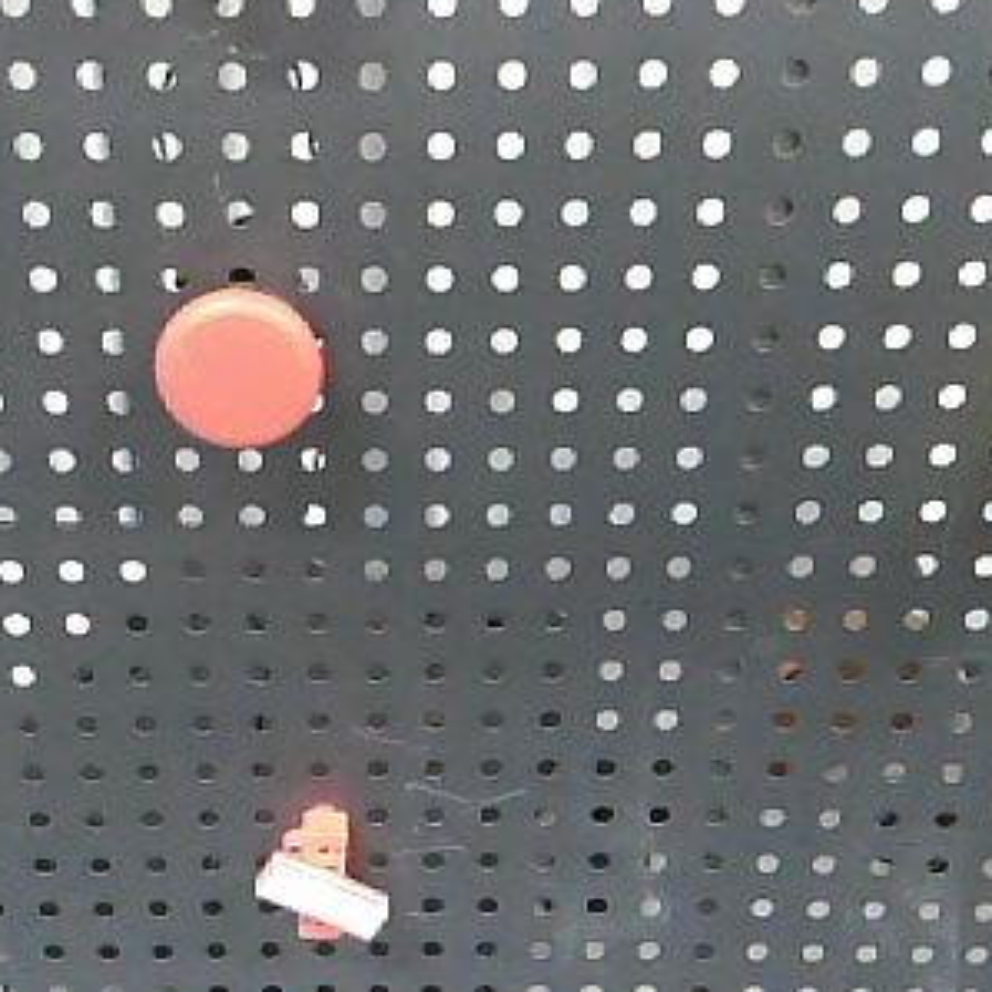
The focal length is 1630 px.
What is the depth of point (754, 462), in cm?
41.0
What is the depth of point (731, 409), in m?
0.403
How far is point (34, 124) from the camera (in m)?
0.373
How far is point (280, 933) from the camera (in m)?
0.477
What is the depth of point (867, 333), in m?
0.395
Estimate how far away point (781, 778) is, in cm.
45.2
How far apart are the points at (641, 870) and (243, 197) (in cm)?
22.1
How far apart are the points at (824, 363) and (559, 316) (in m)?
0.067
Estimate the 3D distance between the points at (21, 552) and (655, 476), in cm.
16.3
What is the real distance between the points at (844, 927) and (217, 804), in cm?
18.6
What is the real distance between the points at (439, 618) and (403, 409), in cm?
6.0
